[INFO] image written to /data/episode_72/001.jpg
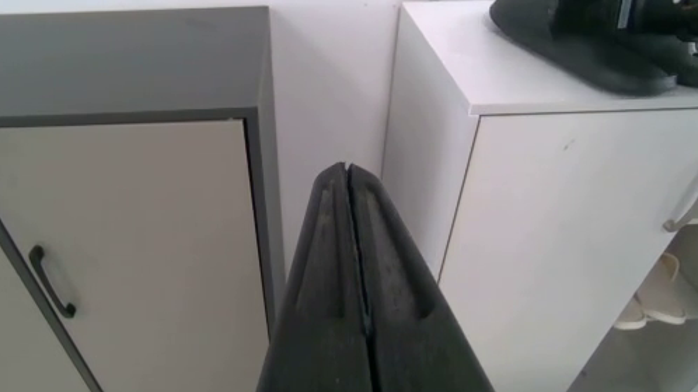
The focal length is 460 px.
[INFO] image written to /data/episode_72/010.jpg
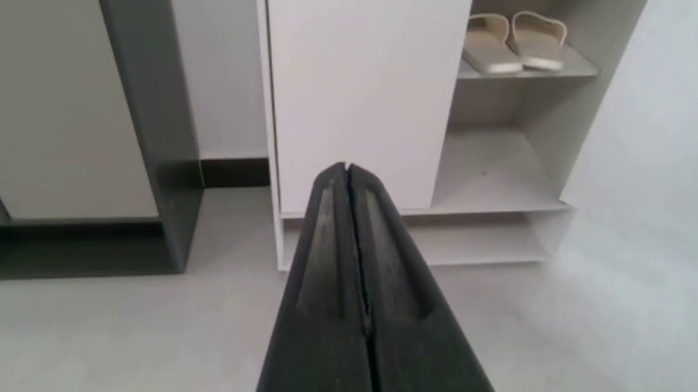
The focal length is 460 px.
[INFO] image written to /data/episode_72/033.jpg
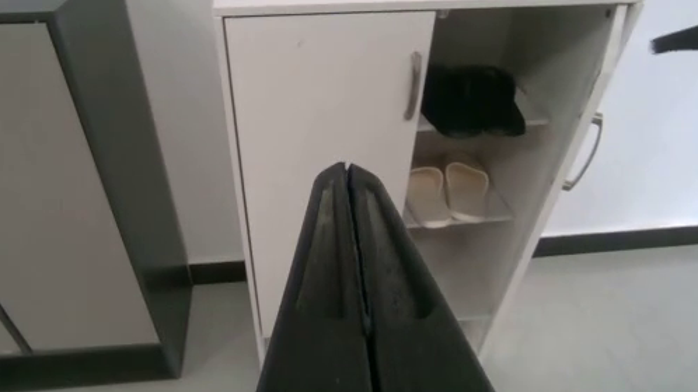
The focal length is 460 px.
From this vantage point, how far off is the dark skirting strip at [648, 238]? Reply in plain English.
Close to 127 cm.
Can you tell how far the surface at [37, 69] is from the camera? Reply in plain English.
Maybe 50 cm.
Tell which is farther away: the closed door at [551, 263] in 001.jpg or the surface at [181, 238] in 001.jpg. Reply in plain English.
It's the closed door at [551, 263] in 001.jpg.
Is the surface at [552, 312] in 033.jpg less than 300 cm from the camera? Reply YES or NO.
YES.
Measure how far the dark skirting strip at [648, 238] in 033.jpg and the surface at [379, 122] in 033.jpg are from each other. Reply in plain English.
Best guess: 101 cm.
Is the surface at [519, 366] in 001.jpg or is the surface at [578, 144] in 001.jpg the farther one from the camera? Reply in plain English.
My answer is the surface at [519, 366] in 001.jpg.
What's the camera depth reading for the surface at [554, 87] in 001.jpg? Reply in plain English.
Roughly 40 cm.
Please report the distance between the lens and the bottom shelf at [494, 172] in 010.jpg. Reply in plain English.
The bottom shelf at [494, 172] in 010.jpg sits about 83 cm away.
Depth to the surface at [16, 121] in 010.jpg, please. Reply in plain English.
The depth is 57 cm.
